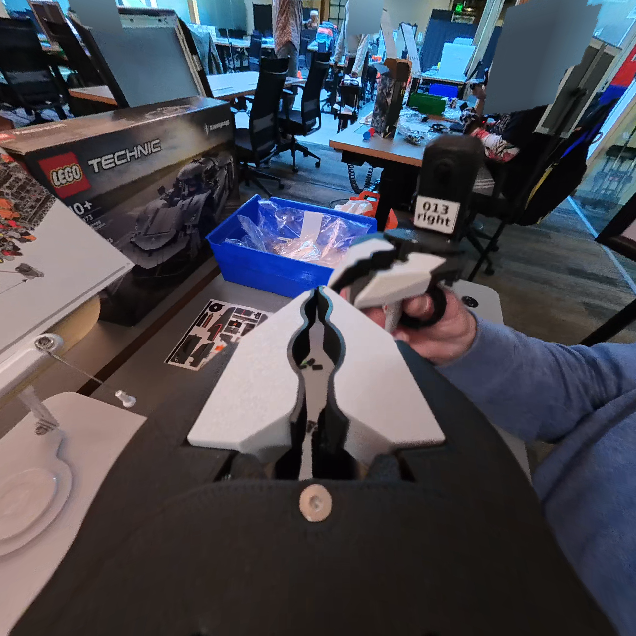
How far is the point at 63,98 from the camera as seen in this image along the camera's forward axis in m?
3.151

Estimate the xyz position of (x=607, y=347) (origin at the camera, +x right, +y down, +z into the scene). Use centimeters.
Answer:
(35.7, 3.6, 32.9)

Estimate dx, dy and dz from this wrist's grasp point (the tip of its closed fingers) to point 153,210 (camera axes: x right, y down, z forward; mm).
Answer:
(-259, -154, 269)

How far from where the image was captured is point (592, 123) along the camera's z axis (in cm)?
132.6

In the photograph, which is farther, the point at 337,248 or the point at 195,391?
the point at 337,248

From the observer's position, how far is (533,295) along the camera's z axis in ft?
6.041

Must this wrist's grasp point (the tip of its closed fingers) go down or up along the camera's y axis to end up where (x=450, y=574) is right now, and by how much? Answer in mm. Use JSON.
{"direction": "down", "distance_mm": 55}

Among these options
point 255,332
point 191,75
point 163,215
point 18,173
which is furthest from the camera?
point 191,75

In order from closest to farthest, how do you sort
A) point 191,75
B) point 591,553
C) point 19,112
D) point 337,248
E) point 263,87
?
1. point 591,553
2. point 337,248
3. point 191,75
4. point 263,87
5. point 19,112

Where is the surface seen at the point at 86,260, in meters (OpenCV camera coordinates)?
(-0.231, -0.057, 0.266)

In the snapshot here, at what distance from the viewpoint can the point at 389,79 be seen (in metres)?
1.448

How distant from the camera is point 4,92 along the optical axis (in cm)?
277.8

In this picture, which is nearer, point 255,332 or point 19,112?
point 255,332

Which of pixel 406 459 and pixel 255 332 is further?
pixel 255 332

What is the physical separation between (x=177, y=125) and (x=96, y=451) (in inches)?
18.64

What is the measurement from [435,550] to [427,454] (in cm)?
2.0

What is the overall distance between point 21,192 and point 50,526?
1.067 feet

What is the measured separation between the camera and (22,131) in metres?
0.297

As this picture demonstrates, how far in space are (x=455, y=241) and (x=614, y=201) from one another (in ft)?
14.642

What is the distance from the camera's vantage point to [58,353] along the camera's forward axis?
0.757 ft

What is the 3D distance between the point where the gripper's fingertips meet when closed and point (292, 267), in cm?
32.1

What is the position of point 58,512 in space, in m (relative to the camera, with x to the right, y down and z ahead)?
(-0.264, 0.198, 0.272)

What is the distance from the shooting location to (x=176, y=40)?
0.587 metres

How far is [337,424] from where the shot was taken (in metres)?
0.071

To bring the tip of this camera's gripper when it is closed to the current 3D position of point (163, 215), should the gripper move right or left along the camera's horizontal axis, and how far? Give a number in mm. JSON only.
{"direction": "left", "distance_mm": 255}

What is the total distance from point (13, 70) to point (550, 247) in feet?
17.510

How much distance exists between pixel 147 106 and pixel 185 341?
0.379 meters
